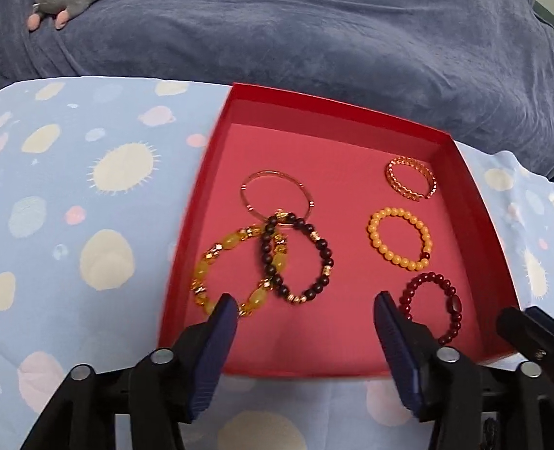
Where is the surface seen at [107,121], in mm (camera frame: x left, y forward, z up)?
(191, 279, 113)

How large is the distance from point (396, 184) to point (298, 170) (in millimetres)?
100

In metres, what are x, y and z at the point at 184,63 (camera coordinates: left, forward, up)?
(0.245, 0.657, 0.407)

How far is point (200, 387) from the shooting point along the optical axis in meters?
0.073

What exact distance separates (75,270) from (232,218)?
0.132 meters

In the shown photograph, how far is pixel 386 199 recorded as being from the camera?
0.273 meters

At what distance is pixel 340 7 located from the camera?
0.787m

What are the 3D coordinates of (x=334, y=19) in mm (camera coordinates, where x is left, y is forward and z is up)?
(-156, 712, 602)

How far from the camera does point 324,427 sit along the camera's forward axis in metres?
0.154

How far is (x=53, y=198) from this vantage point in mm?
213

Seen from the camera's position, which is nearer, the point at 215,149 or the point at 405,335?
the point at 405,335

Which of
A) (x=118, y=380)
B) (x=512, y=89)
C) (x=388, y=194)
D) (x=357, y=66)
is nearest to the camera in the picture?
(x=118, y=380)

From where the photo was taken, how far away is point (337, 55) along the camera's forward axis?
65.3 centimetres

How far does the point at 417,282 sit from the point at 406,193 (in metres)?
0.098

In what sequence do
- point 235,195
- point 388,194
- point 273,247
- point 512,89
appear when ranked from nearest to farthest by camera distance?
point 273,247
point 235,195
point 388,194
point 512,89

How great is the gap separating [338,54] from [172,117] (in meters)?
0.543

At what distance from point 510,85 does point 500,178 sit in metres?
0.819

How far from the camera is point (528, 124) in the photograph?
71.2cm

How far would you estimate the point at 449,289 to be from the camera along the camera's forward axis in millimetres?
220

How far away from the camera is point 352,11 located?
79.1cm

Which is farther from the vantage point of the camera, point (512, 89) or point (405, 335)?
point (512, 89)
